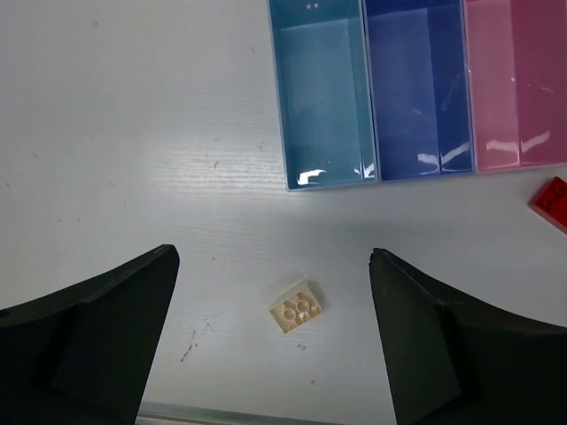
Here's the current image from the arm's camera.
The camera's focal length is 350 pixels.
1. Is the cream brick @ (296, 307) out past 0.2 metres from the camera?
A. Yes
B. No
A
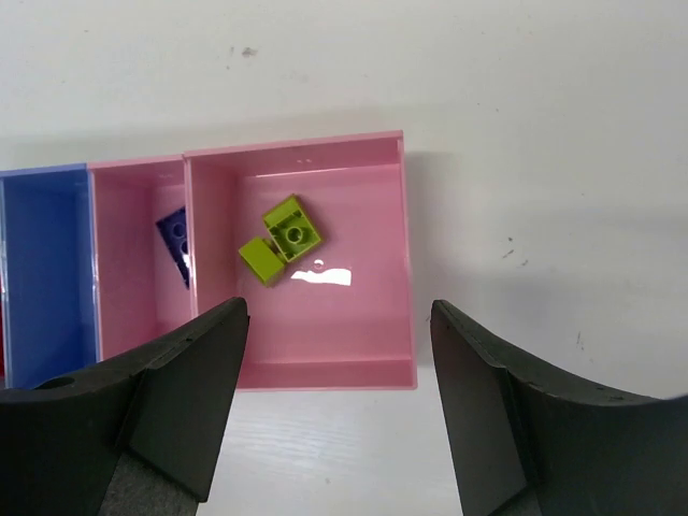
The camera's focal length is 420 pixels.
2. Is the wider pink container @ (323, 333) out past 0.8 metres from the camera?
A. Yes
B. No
B
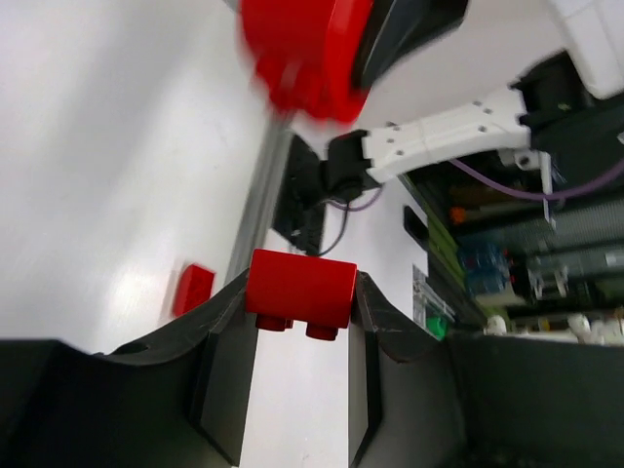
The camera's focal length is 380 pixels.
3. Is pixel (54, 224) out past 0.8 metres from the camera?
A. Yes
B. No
B
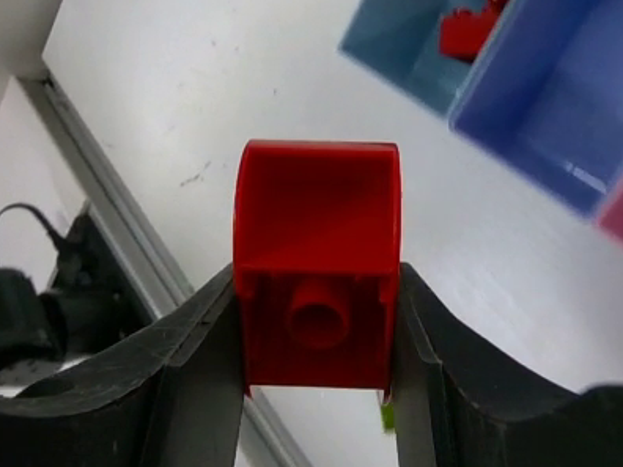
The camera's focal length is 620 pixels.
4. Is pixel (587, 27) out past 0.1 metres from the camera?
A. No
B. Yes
B
